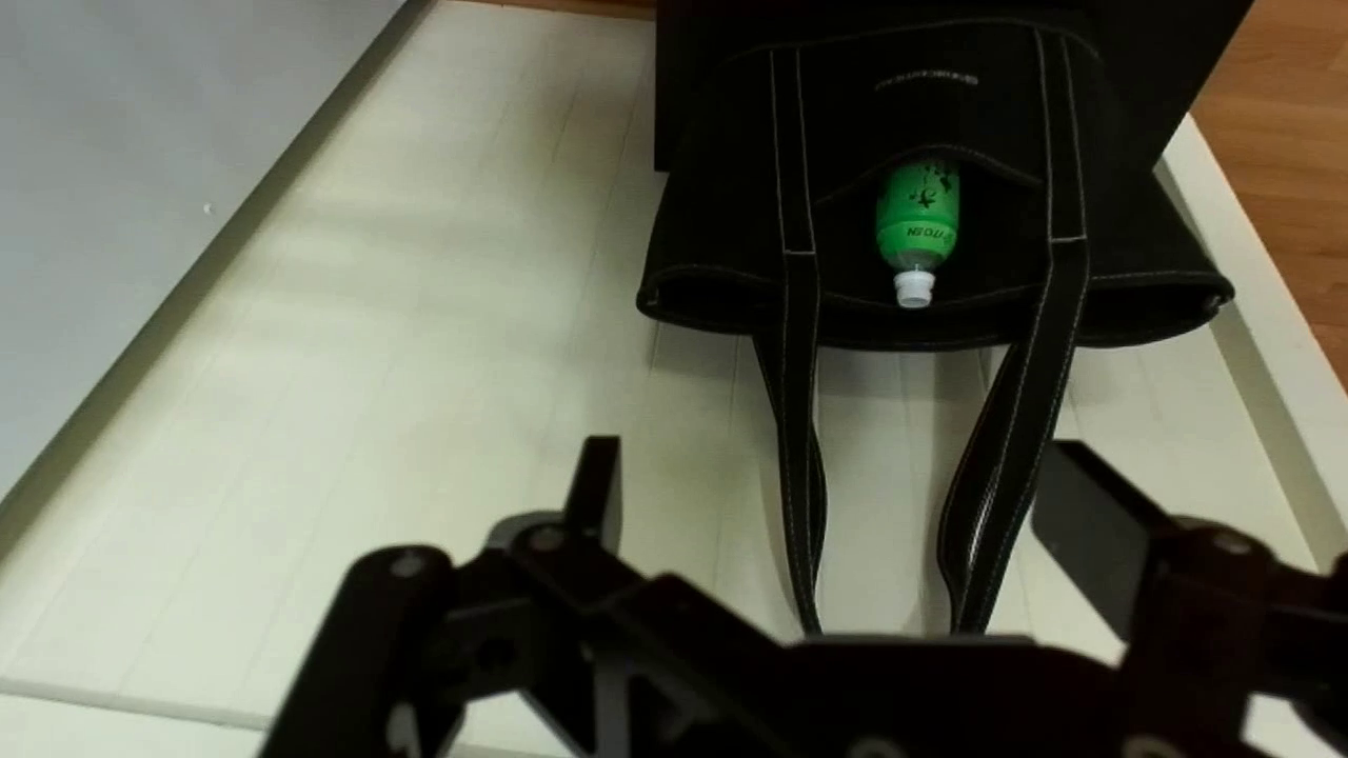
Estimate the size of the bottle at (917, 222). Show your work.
Physical size ≈ 11.7 cm
Edges: (917, 160), (917, 307)
Size in pixels = 307 - 160 = 147 px
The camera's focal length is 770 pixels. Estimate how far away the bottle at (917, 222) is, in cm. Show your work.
Depth = focal length × physical size / size in pixels = 770 × 11.7 / 147 = 61.3 cm
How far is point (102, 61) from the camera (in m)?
0.622
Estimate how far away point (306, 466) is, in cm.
68.5
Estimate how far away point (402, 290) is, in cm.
83.5
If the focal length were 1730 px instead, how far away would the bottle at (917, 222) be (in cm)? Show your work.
Depth = focal length × physical size / size in pixels = 1730 × 11.7 / 147 = 137.7 cm
